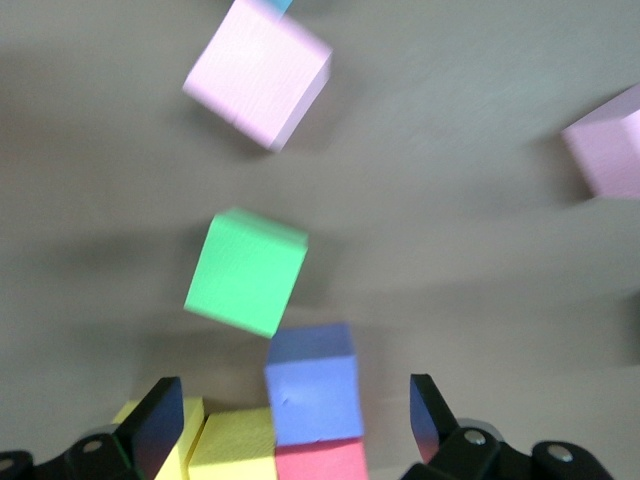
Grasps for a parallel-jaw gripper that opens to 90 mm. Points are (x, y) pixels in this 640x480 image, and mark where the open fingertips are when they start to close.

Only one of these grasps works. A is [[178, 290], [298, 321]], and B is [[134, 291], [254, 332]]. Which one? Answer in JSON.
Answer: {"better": "A", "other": "slips"}

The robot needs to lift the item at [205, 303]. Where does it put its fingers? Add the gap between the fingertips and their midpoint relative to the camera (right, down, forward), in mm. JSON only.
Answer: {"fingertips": [[195, 246], [307, 286]], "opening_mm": 81, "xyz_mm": [-48, 17, 266]}

